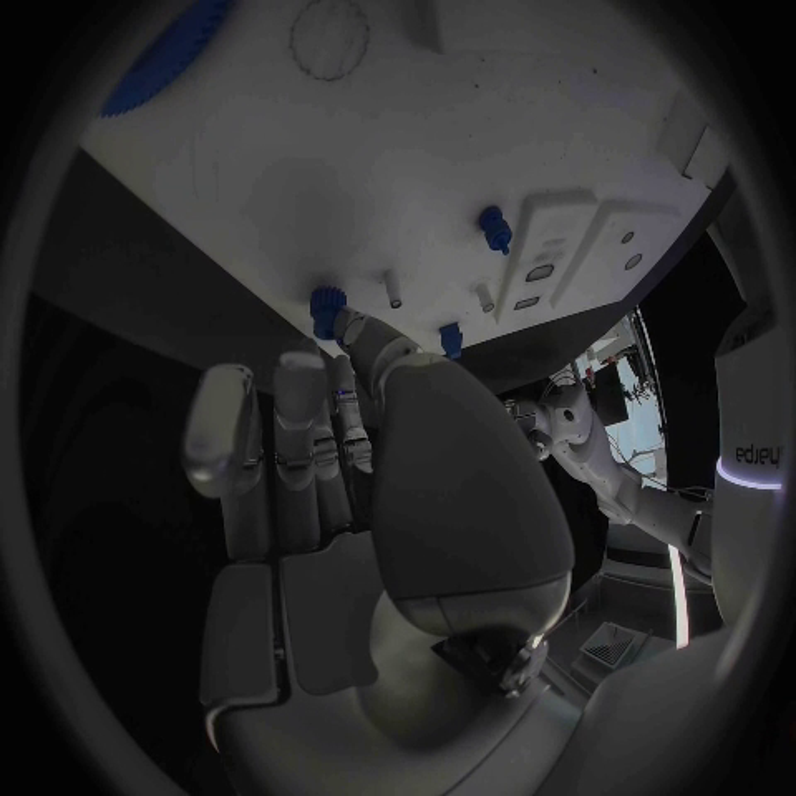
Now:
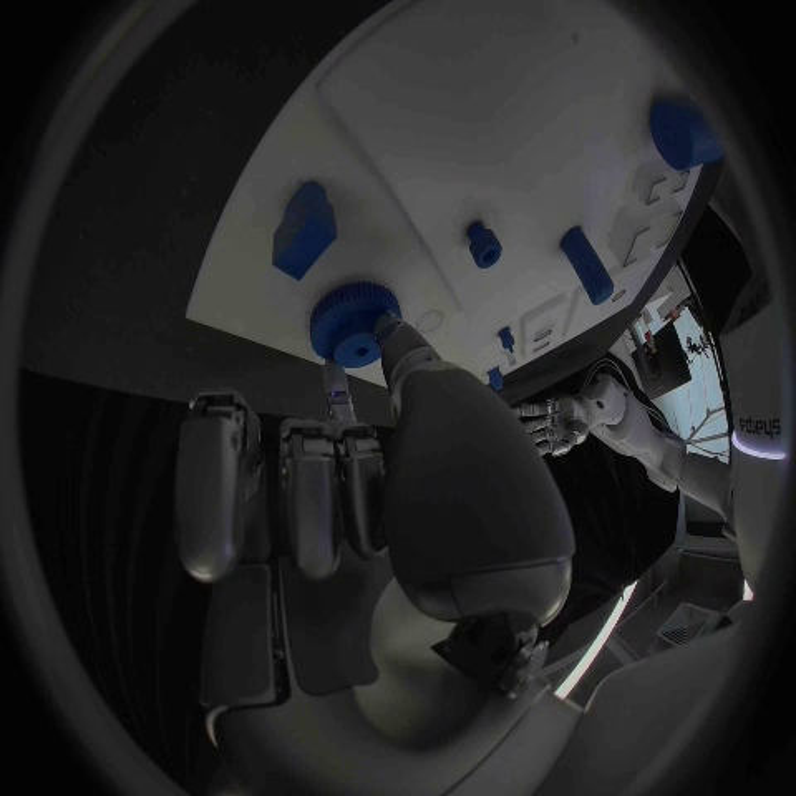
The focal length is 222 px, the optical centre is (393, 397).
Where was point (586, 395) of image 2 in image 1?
[550, 404]
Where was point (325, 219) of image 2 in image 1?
moved
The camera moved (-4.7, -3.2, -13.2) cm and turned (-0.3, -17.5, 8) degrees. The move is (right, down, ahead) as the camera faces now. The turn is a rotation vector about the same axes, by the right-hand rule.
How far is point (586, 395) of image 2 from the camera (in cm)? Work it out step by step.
In image 1: (550, 404)
Lens distortion: too large to triangulate
Depth ≈ 36.9 cm
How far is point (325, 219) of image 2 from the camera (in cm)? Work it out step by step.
In image 1: it moved, so can't triangulate
Depth ≈ 6.2 cm
